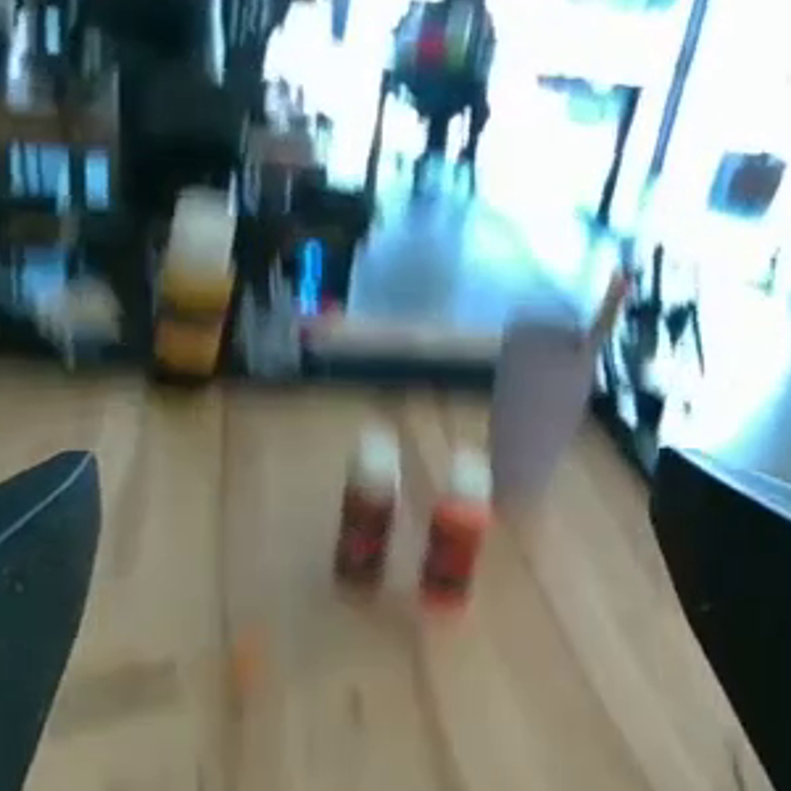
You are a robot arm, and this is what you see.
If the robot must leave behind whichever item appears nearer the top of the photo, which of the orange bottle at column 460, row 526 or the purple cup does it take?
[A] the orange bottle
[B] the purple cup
[A] the orange bottle
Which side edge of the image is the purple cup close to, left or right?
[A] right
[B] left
[A] right
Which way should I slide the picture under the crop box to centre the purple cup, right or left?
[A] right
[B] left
[B] left
